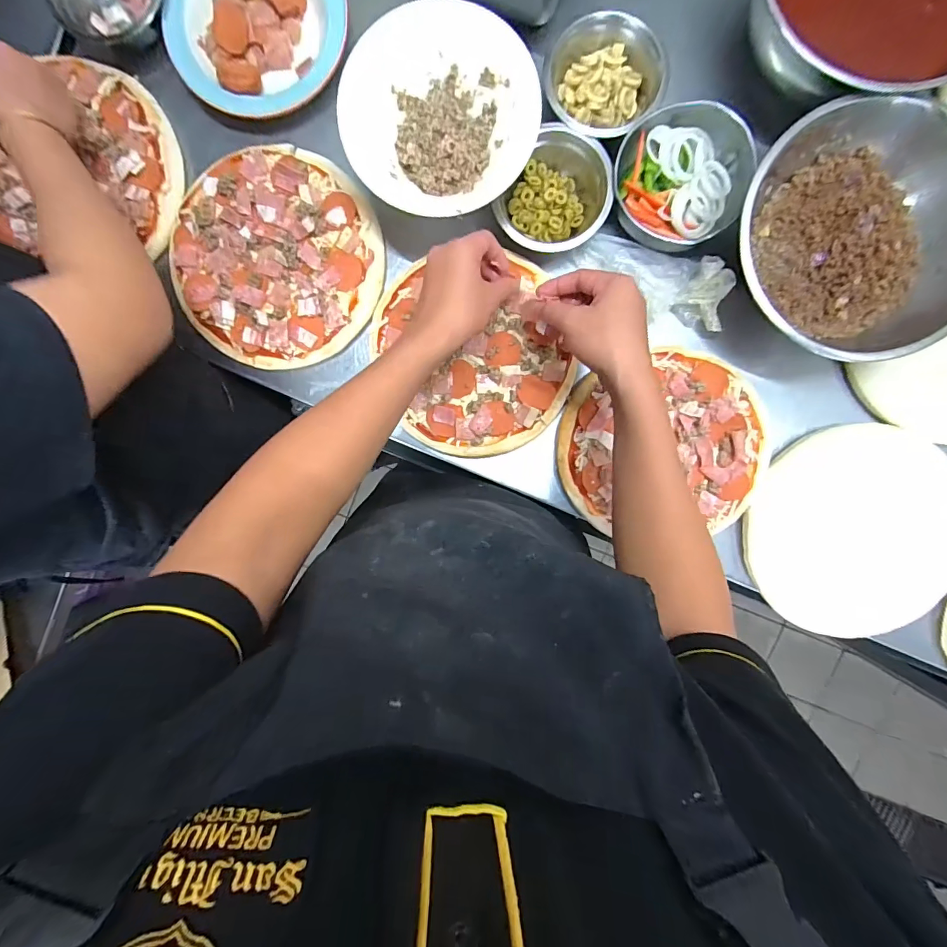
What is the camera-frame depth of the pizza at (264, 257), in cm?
52.2
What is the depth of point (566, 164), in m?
0.474
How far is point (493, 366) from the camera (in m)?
0.509
